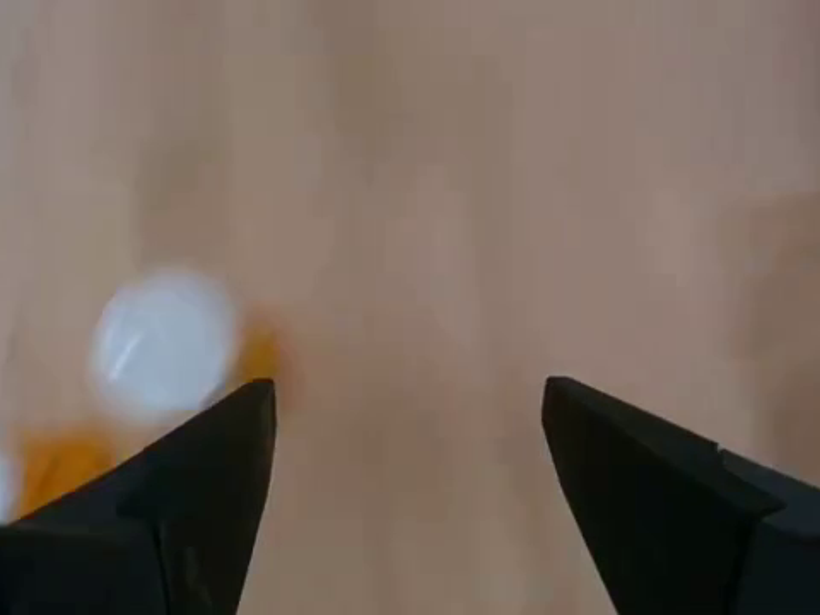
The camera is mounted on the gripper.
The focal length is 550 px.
Q: I want to know the distance between the gripper fingertips and the white cap at (166, 344). No need to be exact. Write numbers in words.
A: ninety-six millimetres
